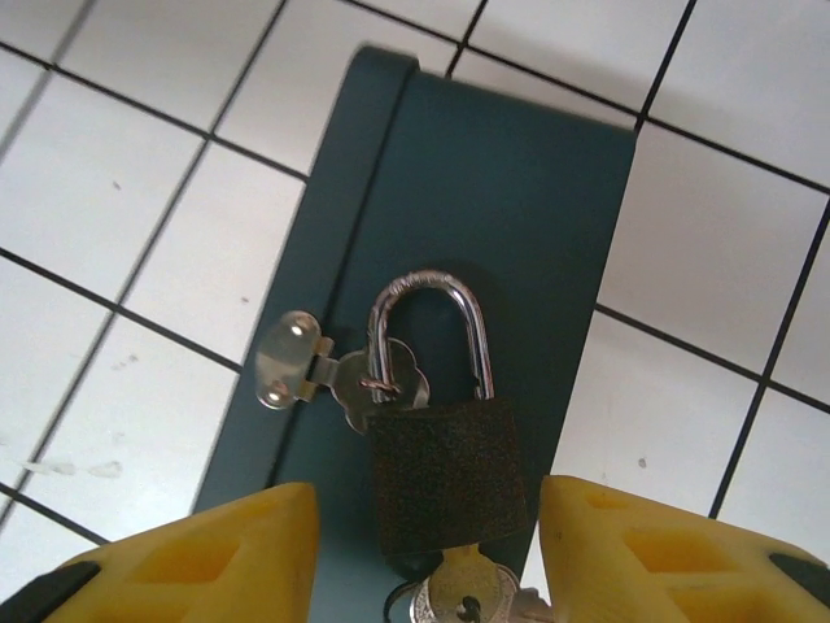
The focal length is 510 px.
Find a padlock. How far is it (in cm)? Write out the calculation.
Location: (445, 461)
Edges: (368, 419), (507, 400)
Size in pixels = √((507 - 368)² + (419 - 400)²) = 140 px
Physical size ≈ 2.9 cm
Depth = focal length × physical size / size in pixels = 510 × 2.9 / 140 = 10.6 cm
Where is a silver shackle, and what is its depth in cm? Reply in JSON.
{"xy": [422, 279], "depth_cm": 11.8}
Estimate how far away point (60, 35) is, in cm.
27.8
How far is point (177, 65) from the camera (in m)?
0.272
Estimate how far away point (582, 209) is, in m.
0.123
